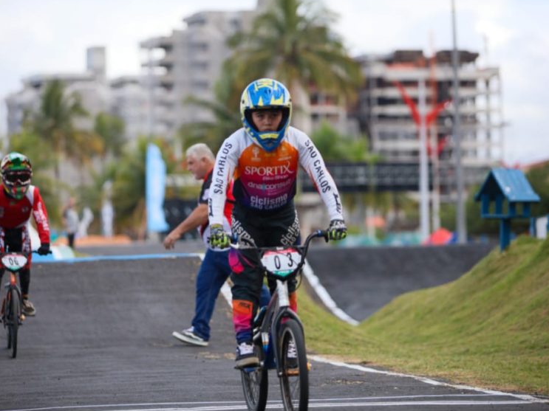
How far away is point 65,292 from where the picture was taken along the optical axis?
16.9 metres

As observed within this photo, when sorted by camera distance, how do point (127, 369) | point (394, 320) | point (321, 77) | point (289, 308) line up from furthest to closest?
point (321, 77) > point (394, 320) > point (127, 369) > point (289, 308)

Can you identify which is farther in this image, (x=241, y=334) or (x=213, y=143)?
(x=213, y=143)

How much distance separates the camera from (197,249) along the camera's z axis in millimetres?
38318

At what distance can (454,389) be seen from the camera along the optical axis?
370 inches

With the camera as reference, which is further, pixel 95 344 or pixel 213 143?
pixel 213 143

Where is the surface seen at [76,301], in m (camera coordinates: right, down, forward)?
(-2.75, 1.33, 16.61)

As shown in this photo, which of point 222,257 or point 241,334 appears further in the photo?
point 222,257

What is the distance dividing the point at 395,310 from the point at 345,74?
145ft

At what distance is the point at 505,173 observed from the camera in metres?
21.5

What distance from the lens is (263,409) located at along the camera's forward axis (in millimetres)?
7829

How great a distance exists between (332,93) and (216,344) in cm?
5164

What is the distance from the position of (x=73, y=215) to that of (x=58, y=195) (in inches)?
1161

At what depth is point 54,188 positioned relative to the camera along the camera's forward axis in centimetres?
6901

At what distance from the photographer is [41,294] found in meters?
16.7

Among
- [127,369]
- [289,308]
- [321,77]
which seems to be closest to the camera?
[289,308]

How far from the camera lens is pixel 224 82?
233 ft

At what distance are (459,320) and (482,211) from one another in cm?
488

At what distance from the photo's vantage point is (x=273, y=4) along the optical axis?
67.3 metres

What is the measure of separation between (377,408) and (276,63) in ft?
194

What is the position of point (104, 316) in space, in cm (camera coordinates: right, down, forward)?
(-228, 150, 1607)

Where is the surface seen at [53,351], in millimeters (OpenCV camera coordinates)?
(-2571, 1702, 13917)

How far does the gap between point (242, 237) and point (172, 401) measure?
141 centimetres
